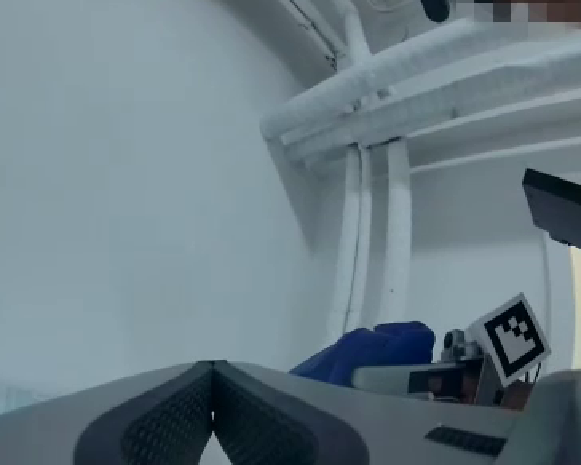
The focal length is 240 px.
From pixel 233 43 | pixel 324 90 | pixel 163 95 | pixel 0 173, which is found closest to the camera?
pixel 0 173

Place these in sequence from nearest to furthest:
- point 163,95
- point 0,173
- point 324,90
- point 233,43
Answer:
1. point 0,173
2. point 163,95
3. point 324,90
4. point 233,43

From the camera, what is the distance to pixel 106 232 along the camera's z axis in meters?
0.54

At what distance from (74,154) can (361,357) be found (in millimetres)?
791

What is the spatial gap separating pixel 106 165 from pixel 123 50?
46.9cm

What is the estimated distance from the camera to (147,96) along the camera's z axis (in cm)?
67.5

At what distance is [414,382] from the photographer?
20.1 cm

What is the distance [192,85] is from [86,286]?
85.0cm

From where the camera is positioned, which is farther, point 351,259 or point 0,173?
point 351,259

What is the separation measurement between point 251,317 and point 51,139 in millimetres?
959

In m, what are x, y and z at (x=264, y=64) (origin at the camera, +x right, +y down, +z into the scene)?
(-0.096, -0.954, 1.235)

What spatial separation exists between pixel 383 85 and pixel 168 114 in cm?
78.4

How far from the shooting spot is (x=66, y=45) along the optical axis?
438mm

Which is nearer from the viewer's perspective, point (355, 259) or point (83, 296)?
point (83, 296)

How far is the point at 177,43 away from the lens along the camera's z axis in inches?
31.18

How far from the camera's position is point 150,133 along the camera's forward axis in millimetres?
678

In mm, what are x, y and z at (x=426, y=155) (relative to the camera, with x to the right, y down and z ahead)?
(660, -356, 1132)

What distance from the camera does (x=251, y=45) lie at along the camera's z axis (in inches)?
46.26

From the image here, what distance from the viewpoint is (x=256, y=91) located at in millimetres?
1143

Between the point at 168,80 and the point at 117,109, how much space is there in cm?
26.0

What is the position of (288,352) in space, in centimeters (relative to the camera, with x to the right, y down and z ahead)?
(1.1, 59.2, 114.5)

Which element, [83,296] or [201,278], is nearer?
[83,296]

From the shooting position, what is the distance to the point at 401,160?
1006 millimetres
